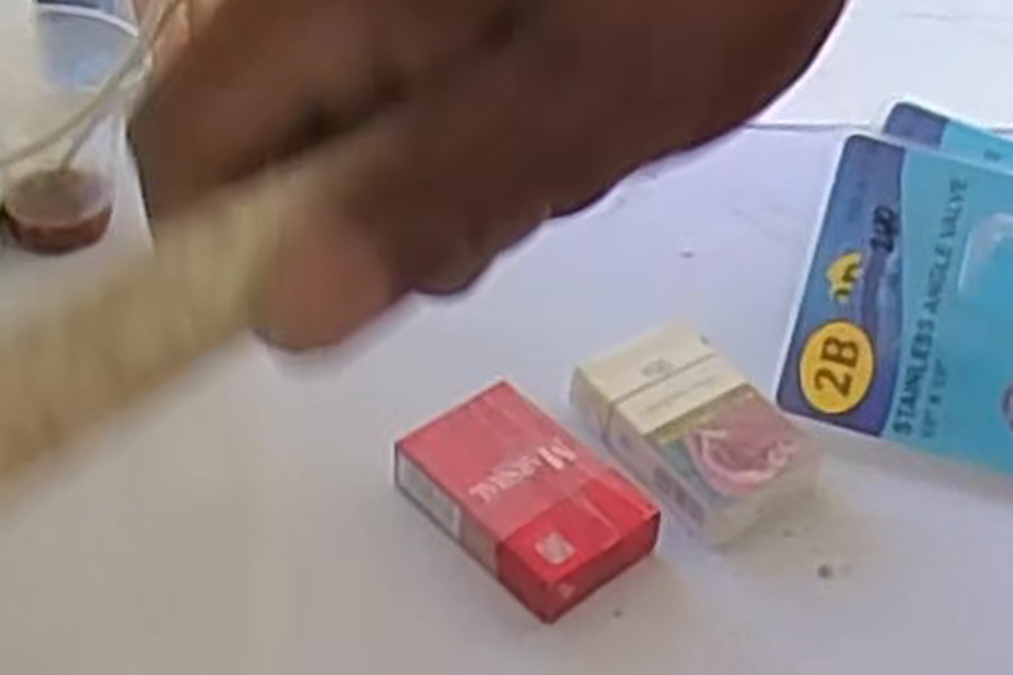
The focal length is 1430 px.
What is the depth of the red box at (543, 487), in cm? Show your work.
Edge pixels: (438, 415), (613, 581)
True size ≈ 9.1 cm
Size in the image = √((613 - 438)² + (581 - 415)²) = 241 px
Distance = focal length · true size / size in the image = 1430 · 9.1 / 241 = 54.0 cm
